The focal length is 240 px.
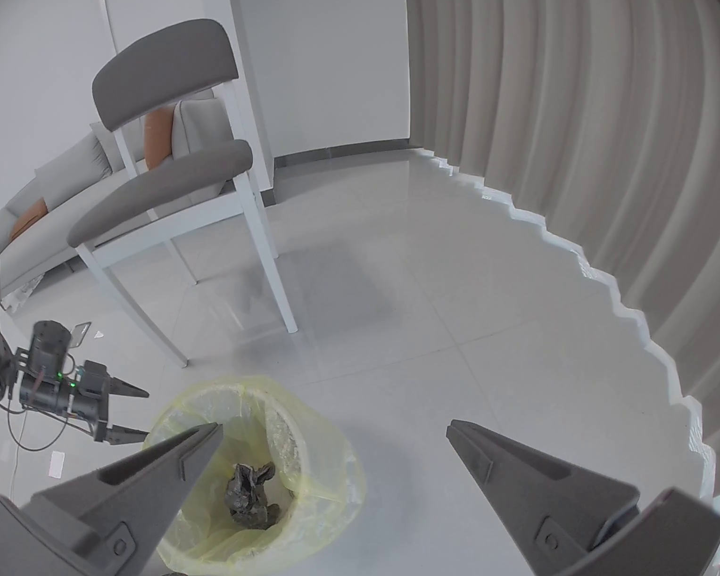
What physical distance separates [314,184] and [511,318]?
4.232ft

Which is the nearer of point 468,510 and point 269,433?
point 269,433

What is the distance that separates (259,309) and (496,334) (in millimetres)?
679

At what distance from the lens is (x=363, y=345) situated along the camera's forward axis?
1.971ft

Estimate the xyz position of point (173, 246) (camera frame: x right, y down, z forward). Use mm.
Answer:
(-632, -153, 693)

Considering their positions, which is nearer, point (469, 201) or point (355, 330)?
point (355, 330)

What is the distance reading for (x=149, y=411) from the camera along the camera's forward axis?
0.447 m

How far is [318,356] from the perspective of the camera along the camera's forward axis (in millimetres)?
580

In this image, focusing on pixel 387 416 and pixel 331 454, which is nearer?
pixel 331 454

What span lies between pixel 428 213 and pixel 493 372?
30.27 inches

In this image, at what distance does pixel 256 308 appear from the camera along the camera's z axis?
0.707 meters

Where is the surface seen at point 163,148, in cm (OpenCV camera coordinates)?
(-87.6, -66.7, 82.5)

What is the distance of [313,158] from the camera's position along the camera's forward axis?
5.992ft

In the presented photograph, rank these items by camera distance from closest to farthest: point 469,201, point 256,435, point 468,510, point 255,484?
point 255,484 < point 256,435 < point 468,510 < point 469,201

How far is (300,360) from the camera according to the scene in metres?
0.573

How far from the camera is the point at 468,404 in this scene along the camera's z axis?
479 mm

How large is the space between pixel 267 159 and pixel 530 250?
1.366 meters

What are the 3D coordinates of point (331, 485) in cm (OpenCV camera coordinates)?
(-2.6, 21.1, 21.4)

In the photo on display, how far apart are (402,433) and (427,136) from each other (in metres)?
1.968

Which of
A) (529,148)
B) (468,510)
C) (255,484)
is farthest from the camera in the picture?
(529,148)

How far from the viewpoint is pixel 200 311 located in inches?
27.76

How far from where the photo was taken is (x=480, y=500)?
0.335m

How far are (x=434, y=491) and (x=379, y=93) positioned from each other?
7.390ft
